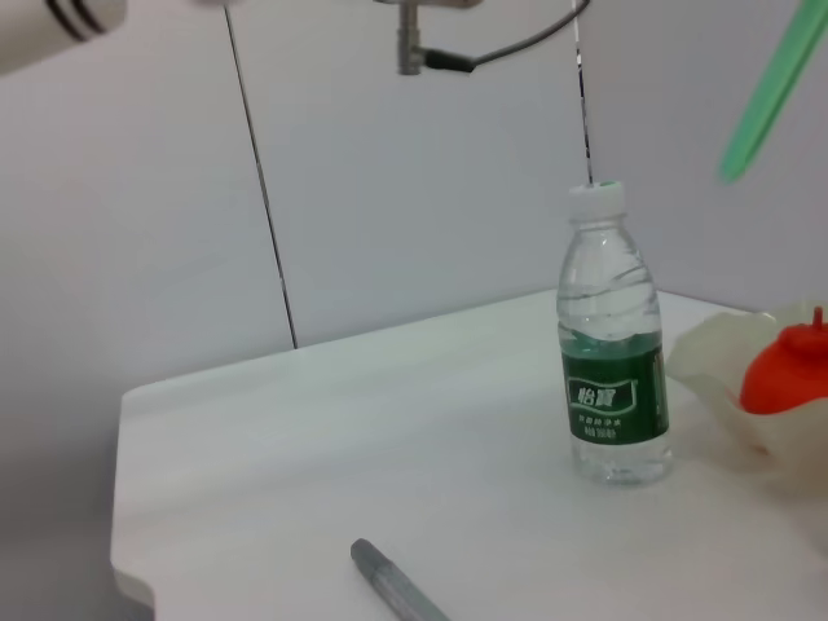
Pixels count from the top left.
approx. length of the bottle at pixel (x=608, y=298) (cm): 17.6
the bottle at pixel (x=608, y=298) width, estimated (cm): 5.7
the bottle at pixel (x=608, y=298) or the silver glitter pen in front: silver glitter pen
